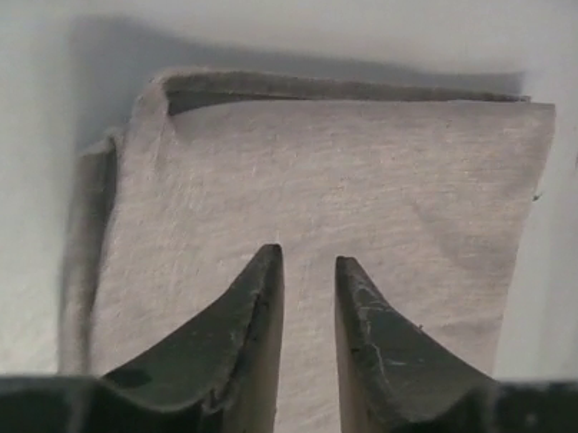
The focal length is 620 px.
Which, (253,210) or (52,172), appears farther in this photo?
(253,210)

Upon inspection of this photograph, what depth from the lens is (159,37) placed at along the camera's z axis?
20.6 centimetres

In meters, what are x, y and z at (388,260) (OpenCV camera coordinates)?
(0.049, 0.021, 0.301)

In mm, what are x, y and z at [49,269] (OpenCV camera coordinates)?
(-80, 18, 210)

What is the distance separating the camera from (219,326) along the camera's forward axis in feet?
0.320

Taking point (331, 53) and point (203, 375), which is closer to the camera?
point (203, 375)

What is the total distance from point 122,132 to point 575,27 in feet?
0.931

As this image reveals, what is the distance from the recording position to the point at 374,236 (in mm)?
287

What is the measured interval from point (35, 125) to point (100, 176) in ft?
0.090

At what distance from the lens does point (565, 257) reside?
1.445 feet

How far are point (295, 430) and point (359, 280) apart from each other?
0.216 m

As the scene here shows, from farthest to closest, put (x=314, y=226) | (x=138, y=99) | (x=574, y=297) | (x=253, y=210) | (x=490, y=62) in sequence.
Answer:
(x=574, y=297)
(x=490, y=62)
(x=314, y=226)
(x=253, y=210)
(x=138, y=99)

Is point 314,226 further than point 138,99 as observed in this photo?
Yes

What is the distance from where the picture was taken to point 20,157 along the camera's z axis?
0.192 metres

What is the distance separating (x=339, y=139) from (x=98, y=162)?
0.301ft

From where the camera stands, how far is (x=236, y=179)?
0.216 meters

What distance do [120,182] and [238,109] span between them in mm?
49

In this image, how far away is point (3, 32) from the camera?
0.177 meters

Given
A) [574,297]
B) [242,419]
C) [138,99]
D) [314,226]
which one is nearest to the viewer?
[242,419]

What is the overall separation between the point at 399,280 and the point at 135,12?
0.185 m

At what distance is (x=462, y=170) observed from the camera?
296mm

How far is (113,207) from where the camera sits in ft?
0.640

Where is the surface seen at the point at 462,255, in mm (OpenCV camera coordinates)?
(94, 21, 330)
